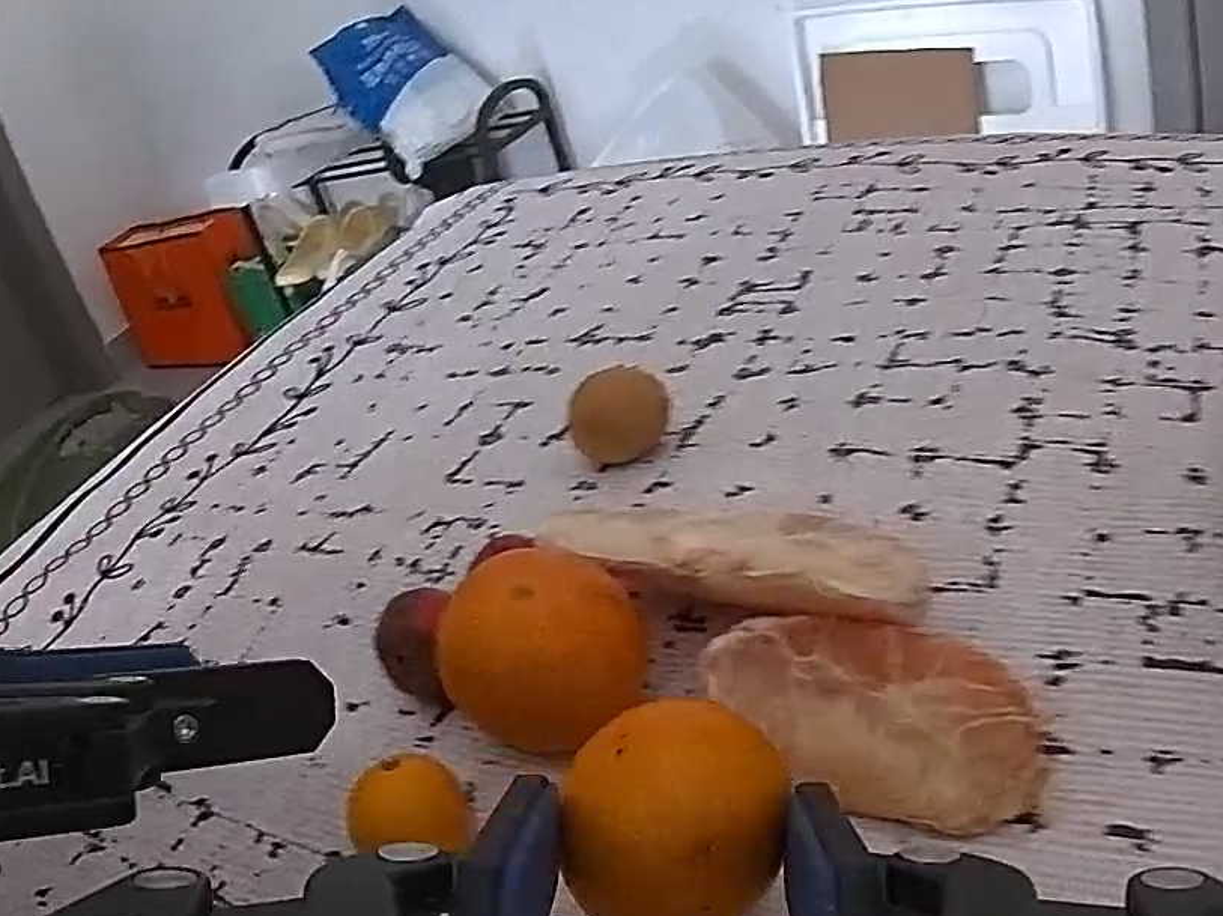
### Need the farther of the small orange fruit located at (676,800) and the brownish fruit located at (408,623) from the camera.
brownish fruit

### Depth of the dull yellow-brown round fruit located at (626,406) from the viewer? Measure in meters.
0.293

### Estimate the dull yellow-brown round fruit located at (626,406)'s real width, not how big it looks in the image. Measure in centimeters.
2.6

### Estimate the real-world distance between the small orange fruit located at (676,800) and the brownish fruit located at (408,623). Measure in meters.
0.126

